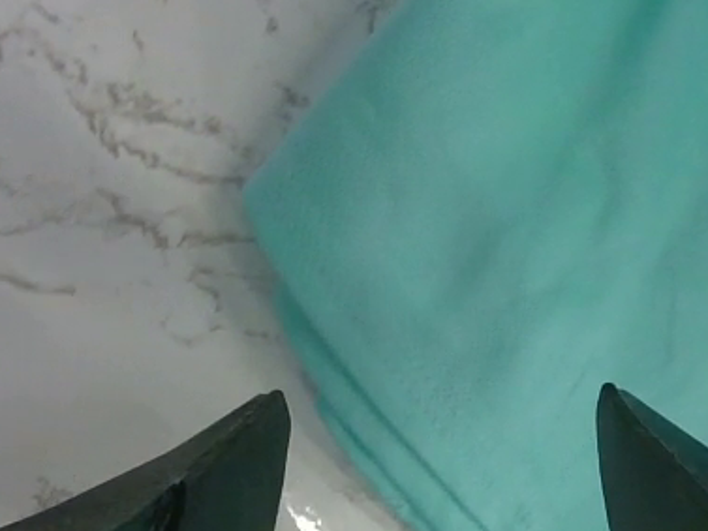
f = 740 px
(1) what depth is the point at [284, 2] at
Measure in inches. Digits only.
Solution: 7.0
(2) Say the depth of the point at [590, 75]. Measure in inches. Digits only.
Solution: 7.3
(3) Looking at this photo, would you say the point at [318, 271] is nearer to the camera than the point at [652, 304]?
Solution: Yes
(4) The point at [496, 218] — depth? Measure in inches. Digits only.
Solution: 7.1
